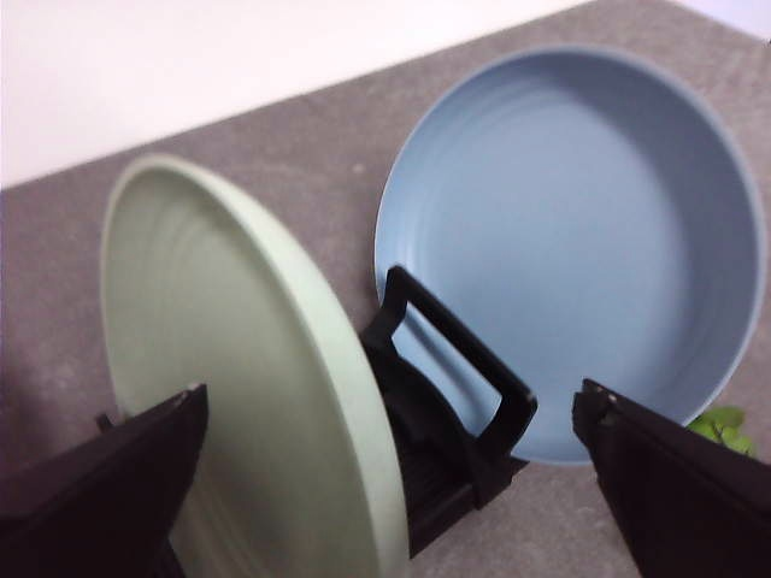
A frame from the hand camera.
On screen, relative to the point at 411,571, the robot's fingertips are higher.
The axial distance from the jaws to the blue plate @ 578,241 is 16 cm.
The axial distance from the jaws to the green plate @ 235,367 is 6 cm.
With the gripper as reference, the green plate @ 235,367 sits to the left.
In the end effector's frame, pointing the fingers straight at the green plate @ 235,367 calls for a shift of 6 cm to the left and 2 cm down.
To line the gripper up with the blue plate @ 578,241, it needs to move 9 cm to the right.
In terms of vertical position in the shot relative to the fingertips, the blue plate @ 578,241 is further up.
